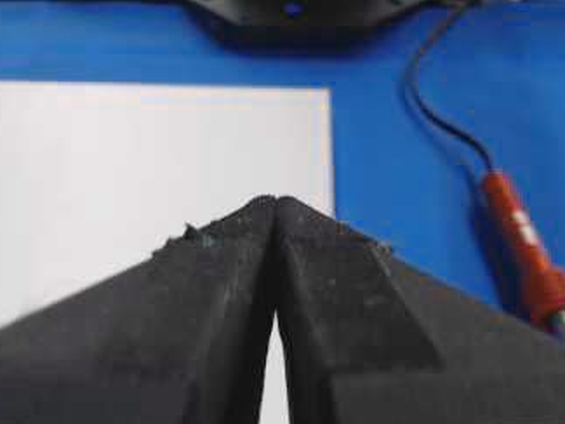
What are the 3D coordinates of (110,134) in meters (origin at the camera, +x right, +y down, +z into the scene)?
(-0.097, -0.044, 0.622)

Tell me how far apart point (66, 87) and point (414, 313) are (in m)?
0.58

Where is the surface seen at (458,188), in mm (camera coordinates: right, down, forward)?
(93, -13, 591)

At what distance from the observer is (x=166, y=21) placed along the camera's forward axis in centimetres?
72.4

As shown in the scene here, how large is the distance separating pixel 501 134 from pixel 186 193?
0.609 ft

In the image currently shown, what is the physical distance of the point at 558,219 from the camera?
1.880 feet

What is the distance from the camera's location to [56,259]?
0.54 metres

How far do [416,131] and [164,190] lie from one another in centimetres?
15.1

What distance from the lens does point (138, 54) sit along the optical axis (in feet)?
2.27

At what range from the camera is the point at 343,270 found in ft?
0.38

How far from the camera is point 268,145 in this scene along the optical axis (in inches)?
24.33

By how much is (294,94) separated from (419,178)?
10.4 cm

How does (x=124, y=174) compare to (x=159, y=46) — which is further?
(x=159, y=46)

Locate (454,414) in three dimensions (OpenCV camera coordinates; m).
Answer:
(0.011, 0.013, 0.074)

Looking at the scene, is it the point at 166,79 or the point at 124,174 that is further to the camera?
the point at 166,79

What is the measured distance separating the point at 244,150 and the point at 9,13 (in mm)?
221

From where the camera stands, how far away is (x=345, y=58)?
69.2cm

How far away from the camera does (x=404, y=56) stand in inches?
27.35

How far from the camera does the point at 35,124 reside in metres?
0.63

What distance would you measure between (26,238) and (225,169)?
11.5cm
